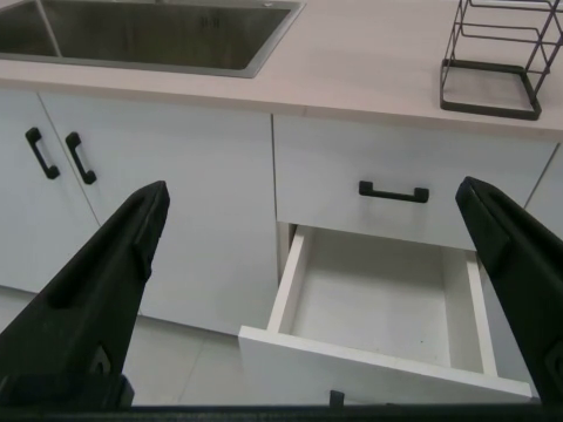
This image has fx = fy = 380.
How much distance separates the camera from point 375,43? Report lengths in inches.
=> 27.2in
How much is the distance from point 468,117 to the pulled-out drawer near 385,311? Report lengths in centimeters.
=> 41.0cm
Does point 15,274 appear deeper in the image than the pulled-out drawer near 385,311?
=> yes
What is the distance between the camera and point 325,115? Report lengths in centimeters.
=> 50.9cm
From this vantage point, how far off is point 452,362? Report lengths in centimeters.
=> 65.6cm
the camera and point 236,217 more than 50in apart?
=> no
